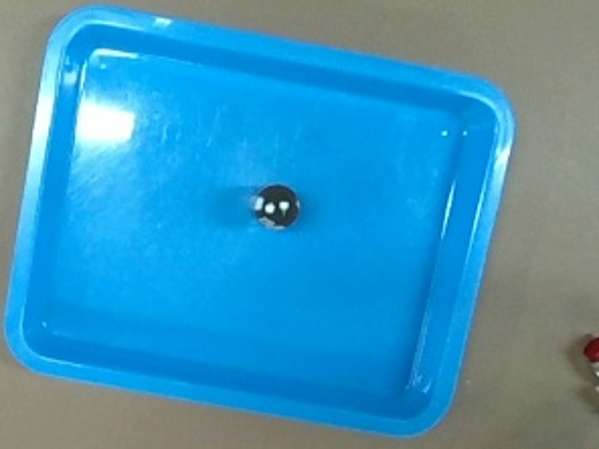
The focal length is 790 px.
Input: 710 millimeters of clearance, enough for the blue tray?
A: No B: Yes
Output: B
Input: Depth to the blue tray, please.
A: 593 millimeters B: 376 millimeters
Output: A
